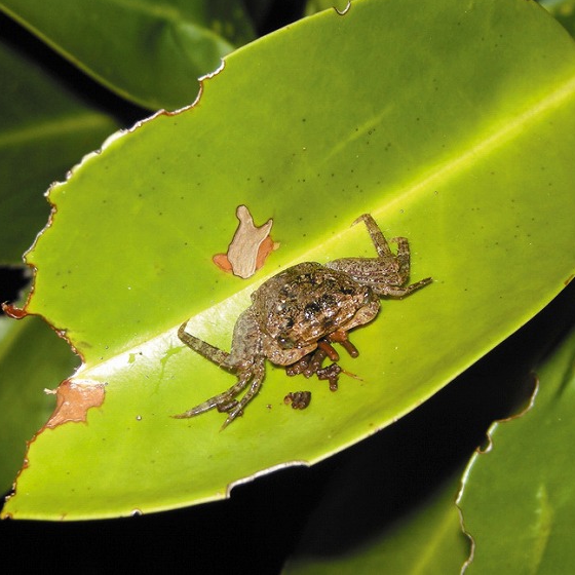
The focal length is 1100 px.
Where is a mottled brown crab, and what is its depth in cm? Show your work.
Pixel: (305, 318)
Edge pixels: (176, 415), (408, 248)
Size in pixels = √((408 − 176)² + (415 − 248)²) = 286 px
Actual size ≈ 5.0 cm
Distance from the camera = focal length × actual size / size in pixels = 1100 × 5.0 / 286 = 19.2 cm
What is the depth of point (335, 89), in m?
0.18
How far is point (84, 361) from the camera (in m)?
0.17
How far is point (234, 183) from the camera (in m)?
0.18
